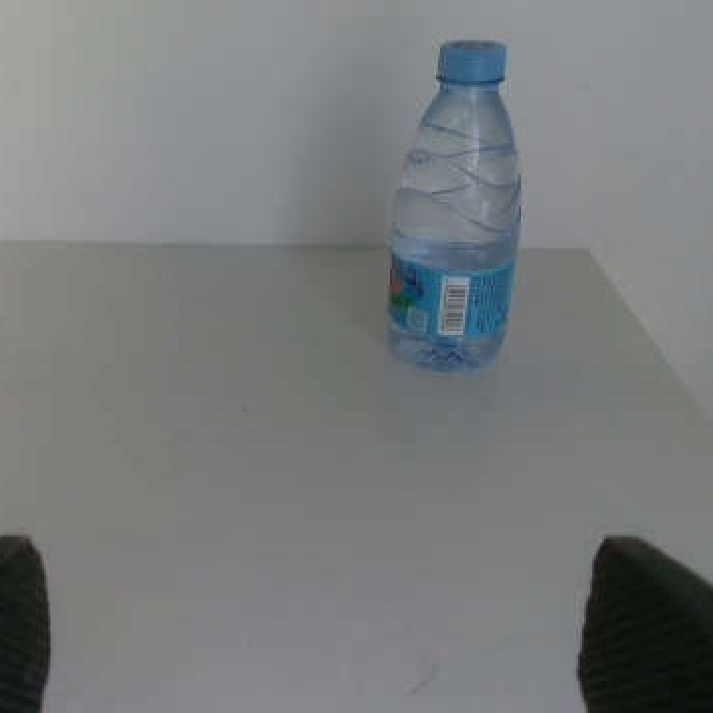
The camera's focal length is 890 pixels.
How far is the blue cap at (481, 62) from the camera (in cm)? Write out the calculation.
Real span ≈ 3.1 cm
Endpoints: (438, 62), (506, 62)
Apparent span = 506 − 438 = 68 px
Distance = focal length × real span / apparent span = 890 × 3.1 / 68 = 40.6 cm
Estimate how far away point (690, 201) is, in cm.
63.1
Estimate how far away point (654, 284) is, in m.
0.665
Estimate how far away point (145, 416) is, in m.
0.450
